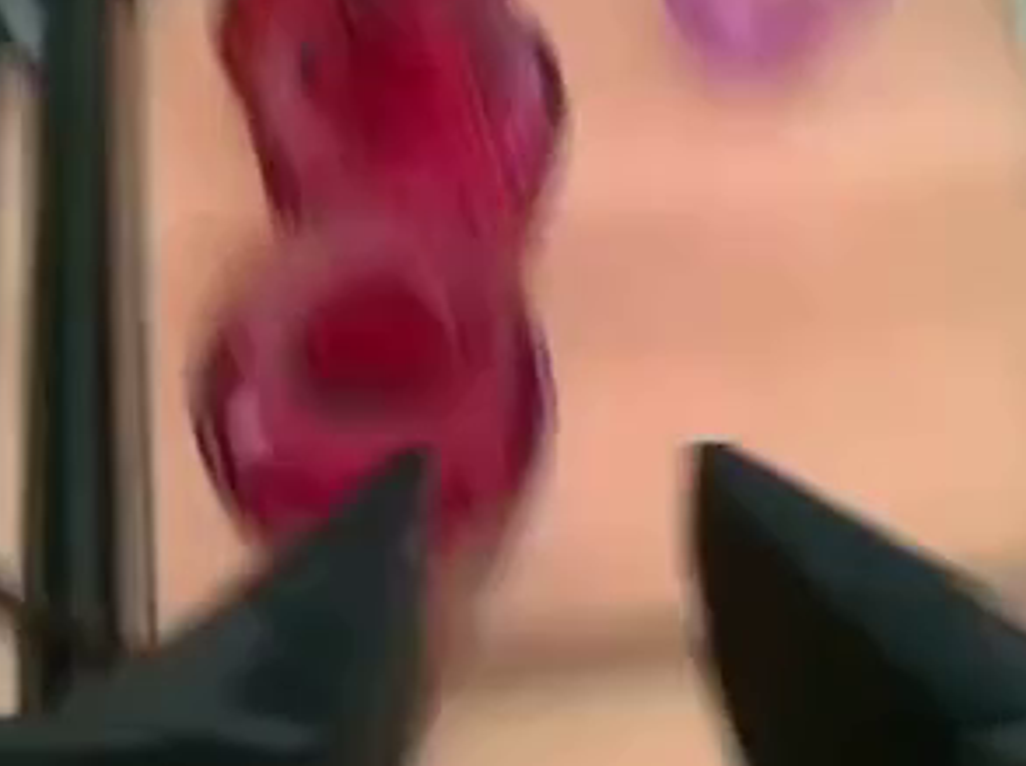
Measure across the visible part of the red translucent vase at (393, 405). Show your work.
True size ≈ 4.6 cm
Opposite edges: (210, 342), (535, 455)
Size in pixels = √((535 − 210)² + (455 − 342)²) = 344 px
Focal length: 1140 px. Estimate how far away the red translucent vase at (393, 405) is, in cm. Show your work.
Depth = focal length × true size ÷ size in pixels = 1140 × 4.6 ÷ 344 = 15.2 cm
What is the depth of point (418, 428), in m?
0.140
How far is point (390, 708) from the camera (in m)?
0.080
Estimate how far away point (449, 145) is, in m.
0.194
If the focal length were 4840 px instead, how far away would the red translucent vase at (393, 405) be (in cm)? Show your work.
Depth = focal length × true size ÷ size in pixels = 4840 × 4.6 ÷ 344 = 64.7 cm
